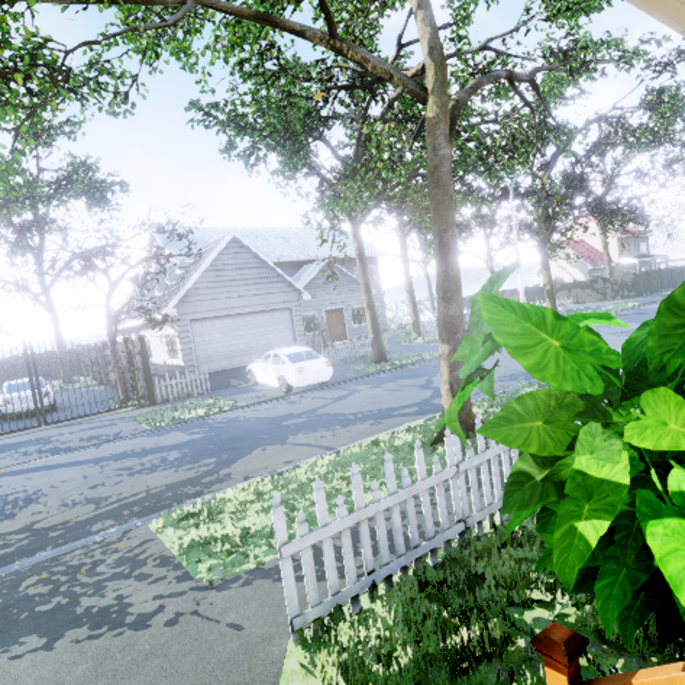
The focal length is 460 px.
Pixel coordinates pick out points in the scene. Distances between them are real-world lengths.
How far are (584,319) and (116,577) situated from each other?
549 centimetres

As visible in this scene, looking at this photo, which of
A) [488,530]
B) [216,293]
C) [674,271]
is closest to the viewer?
[488,530]

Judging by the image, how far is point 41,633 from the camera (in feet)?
14.7

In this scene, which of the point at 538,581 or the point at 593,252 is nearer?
the point at 538,581

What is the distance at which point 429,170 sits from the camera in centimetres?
809

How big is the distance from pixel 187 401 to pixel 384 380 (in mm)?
7035

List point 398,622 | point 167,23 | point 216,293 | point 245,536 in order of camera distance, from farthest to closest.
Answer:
point 216,293
point 167,23
point 245,536
point 398,622

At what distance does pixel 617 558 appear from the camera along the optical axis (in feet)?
6.57

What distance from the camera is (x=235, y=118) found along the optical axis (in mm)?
13756

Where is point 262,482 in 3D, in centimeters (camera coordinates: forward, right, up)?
(790, -132, -236)

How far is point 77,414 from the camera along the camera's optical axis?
17655mm

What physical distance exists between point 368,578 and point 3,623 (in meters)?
3.71

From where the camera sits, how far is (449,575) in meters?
4.16

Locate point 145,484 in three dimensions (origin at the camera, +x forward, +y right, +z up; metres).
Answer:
(8.77, -3.60, -2.61)

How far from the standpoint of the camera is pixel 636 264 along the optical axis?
5198 centimetres

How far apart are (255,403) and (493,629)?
1277 centimetres

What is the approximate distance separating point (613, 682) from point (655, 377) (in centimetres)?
101

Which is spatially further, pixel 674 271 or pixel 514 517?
pixel 674 271

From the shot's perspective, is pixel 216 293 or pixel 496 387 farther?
pixel 216 293

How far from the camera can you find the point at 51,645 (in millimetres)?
4247

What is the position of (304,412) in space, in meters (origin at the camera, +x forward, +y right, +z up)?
(13.00, -1.02, -1.93)

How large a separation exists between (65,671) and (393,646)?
8.70ft

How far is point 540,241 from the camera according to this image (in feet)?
89.7
